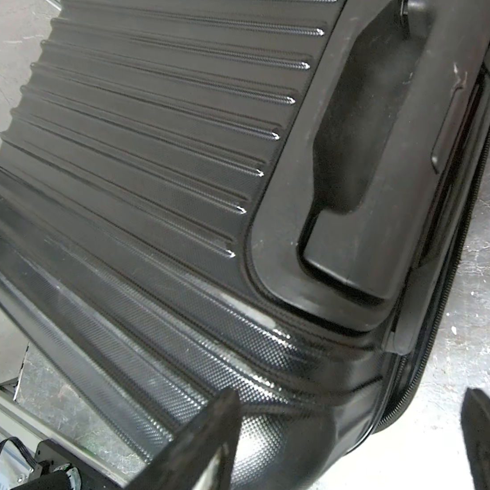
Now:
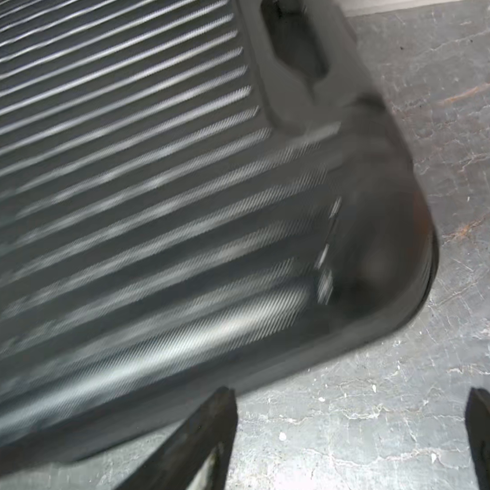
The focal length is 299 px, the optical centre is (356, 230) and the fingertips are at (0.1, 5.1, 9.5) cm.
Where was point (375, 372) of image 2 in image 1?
[456, 380]
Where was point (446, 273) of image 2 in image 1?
out of view
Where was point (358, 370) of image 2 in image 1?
[436, 374]
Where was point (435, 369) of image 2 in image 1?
out of view
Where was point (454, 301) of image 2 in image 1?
out of view
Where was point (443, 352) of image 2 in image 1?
out of view
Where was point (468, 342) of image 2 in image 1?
out of view
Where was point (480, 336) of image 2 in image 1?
out of view
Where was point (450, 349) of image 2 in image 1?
out of view
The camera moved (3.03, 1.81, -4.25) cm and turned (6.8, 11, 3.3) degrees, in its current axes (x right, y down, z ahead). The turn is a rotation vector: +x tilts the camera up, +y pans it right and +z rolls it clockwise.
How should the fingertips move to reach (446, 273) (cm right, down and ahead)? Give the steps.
Same point in image 1: out of view, so can't triangulate
Depth ~ 34.0 cm
Right of the camera ~ 10.3 cm
Down from the camera ~ 4.6 cm
From the fingertips = (right, down, depth) - fingertips = (10.3, 4.6, 34.0) - (0.1, 5.1, 9.5) = (10.2, -0.5, 24.5) cm
Would closing now pinch that exact spot? no
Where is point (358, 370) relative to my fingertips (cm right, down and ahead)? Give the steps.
Same point in image 1: (436, 374)
Lens distortion: small
With the camera's turn undone = (436, 374) rotated by (-6.8, -11, -3.3) degrees = (389, 411)
Disparity in y = 411 - 370 = 41 px
Pixels from centre = 411 - 230 = 181 px
Depth = (focal length * move down - pixels from centre * move ahead) / disparity = (299 * 1.81 - 181 * (-4.25)) / 41 = (541.19 - (-769.25)) / 41 = 1310.44 / 41 = 32.0 cm
Right of the camera ~ 0.2 cm
Down from the camera ~ 14.0 cm
From the fingertips = (right, down, depth) - fingertips = (0.2, 14.0, 32.0) - (0.1, 5.1, 9.5) = (0.1, 8.9, 22.5) cm
Would closing now pinch that exact spot? no
